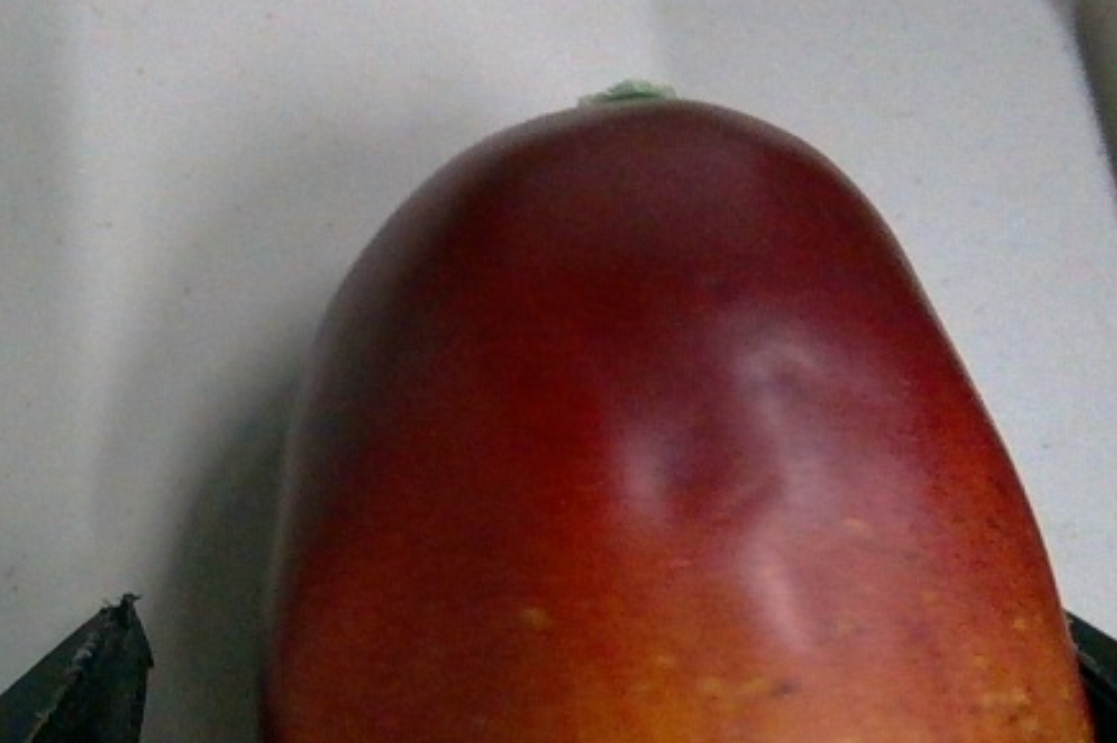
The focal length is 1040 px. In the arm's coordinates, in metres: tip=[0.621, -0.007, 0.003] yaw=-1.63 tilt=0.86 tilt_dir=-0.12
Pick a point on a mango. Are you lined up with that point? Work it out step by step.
Mango: at (672, 567)
Where the gripper would land, going straight down: (553, 617)
Offset right in the picture ≈ 0.002 m
Offset up in the picture ≈ -0.002 m
Picture right, in the arm's axes = (cos(yaw), sin(yaw)) = (cos(-1.63), sin(-1.63)) = (-0.059, -0.998)
Picture up, in the arm's axes = (-sin(yaw), cos(yaw)) = (0.998, -0.059)
Move = offset right × picture right + offset up × picture up = 0.002 × (-0.059, -0.998) + (-0.002) × (0.998, -0.059) = (-0.002, -0.002) m
Goal = tip + move = (0.621, -0.007) + (-0.002, -0.002) = (0.619, -0.009) m
Distance to move = √((-0.002)² + (-0.002)²) = 0.003 m
Lined up (within 0.02 m)? 0.003 < 0.02, so yes
